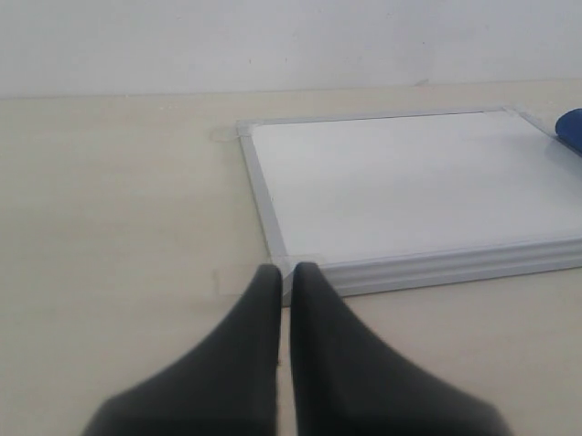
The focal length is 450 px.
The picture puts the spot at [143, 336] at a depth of 12 inches.
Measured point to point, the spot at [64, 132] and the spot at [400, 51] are 19 inches apart.
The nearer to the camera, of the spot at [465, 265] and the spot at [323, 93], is the spot at [465, 265].
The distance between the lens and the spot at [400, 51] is 27 inches.
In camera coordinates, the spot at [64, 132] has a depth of 21 inches.
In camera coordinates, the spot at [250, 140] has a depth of 21 inches.
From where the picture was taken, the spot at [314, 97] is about 26 inches away.
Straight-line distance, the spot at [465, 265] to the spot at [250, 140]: 11 inches.
